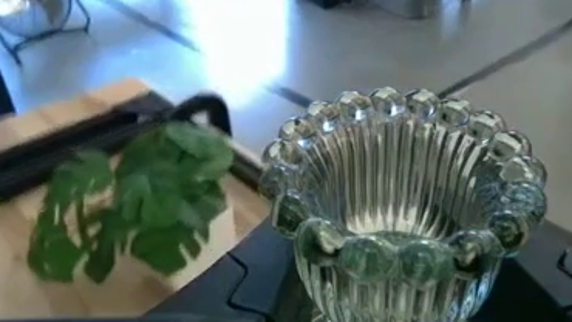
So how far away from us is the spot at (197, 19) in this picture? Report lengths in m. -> Roughly 3.344 meters from the viewpoint.
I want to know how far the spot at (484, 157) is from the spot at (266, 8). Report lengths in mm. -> Roughly 3533 millimeters in a straight line.
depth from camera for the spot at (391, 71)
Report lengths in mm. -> Maybe 2598 millimeters.
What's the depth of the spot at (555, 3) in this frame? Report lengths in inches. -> About 128.2 inches from the camera.
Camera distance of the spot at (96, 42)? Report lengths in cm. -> It's roughly 311.1 centimeters from the lens.
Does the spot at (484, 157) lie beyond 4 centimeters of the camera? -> Yep
